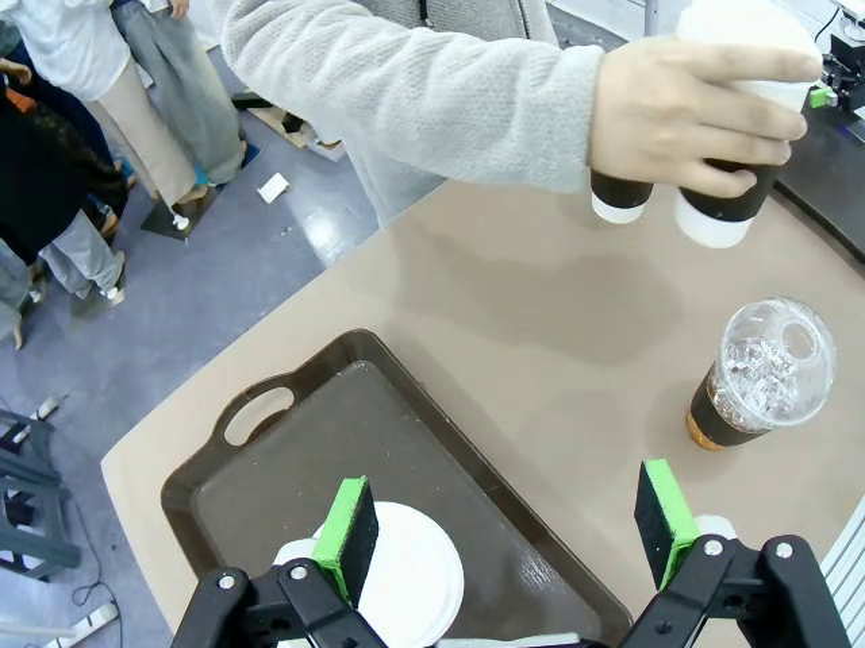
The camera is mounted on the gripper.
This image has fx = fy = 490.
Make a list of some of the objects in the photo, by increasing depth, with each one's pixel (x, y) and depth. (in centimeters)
1. white round lid: [412, 593]; 23.1 cm
2. clear plastic cup: [773, 367]; 25.4 cm
3. brown serving tray: [357, 409]; 46.6 cm
4. white round lid: [610, 213]; 49.7 cm
5. power strip: [106, 613]; 119.0 cm
6. dark gray stool: [34, 466]; 135.3 cm
7. power strip: [52, 404]; 160.2 cm

